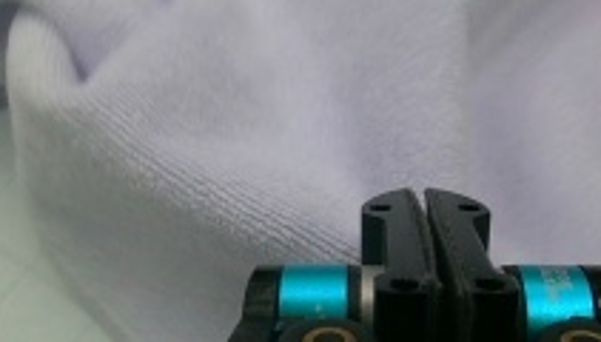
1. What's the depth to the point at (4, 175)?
Around 17.7cm.
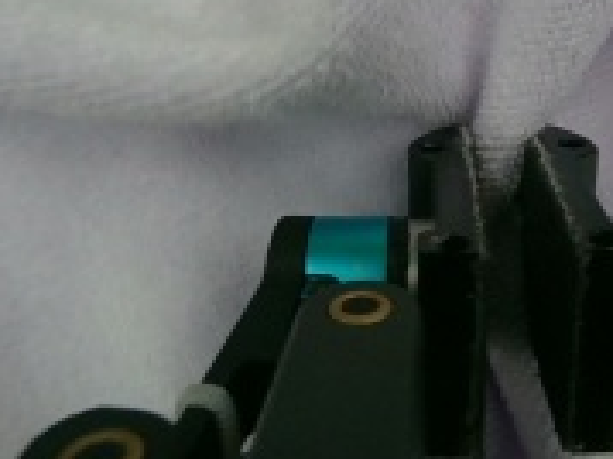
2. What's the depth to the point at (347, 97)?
Around 11.9cm.
